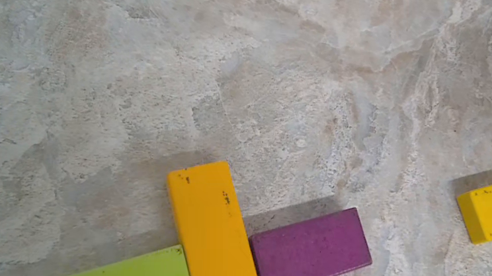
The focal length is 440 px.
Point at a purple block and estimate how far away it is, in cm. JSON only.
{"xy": [311, 253], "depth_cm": 21.2}
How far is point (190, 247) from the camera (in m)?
0.195
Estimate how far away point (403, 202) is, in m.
0.254
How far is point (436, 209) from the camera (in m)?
0.259
